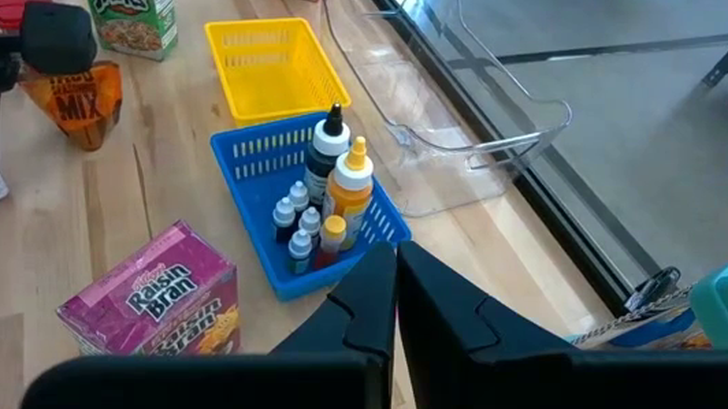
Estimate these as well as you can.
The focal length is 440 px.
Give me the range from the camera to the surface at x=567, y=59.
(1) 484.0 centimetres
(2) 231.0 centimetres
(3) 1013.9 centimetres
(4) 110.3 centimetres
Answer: 2
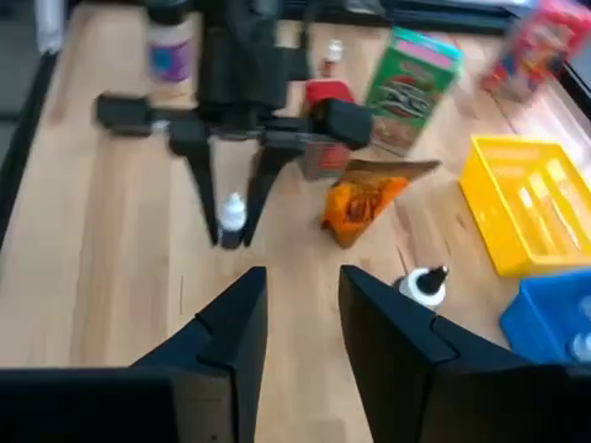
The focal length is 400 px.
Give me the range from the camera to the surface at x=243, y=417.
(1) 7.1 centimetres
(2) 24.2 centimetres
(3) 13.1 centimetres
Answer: 1
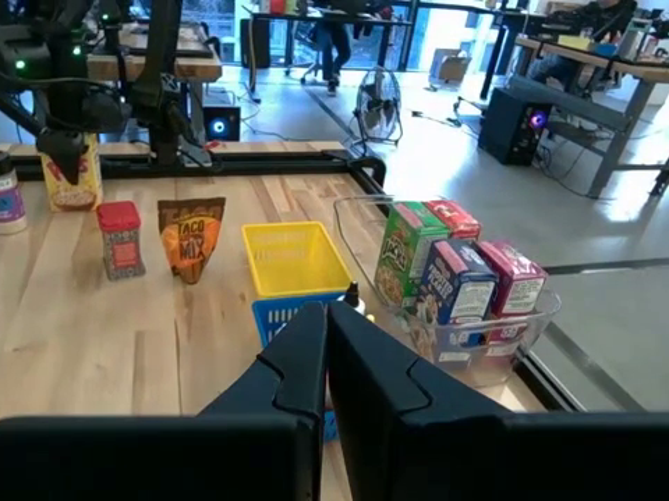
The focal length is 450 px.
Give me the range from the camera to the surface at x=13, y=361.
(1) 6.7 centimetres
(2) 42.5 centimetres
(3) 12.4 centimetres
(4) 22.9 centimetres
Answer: 2
